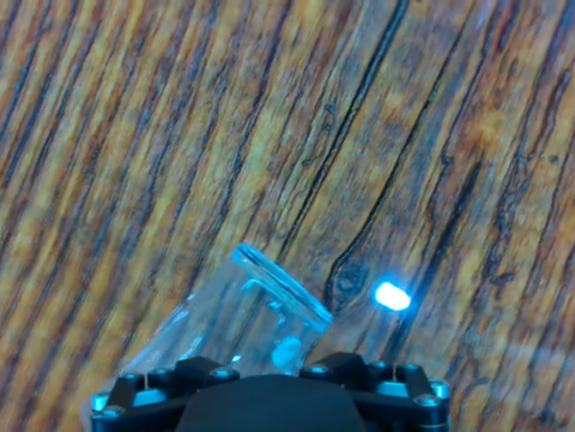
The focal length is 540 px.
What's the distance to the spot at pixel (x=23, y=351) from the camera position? 35.1 cm
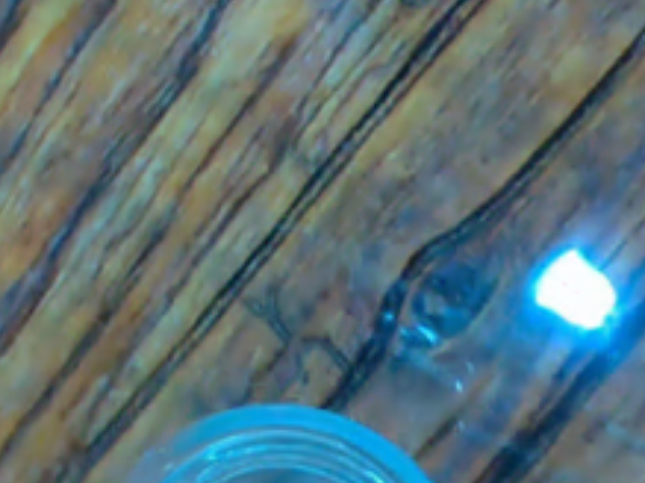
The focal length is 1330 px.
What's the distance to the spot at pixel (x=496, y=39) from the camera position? 36.5 cm
